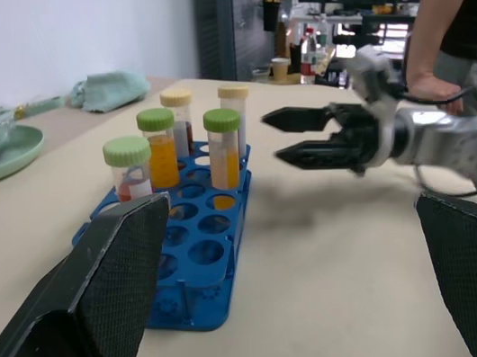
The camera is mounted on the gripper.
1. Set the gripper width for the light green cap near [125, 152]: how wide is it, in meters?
Close to 0.033 m.
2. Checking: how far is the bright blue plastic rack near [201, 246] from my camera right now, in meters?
About 0.277 m from the camera.
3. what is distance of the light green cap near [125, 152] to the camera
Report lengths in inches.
The light green cap near [125, 152] sits about 10.2 in away.
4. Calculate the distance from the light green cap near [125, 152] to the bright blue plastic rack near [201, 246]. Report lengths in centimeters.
That's roughly 9.1 cm.
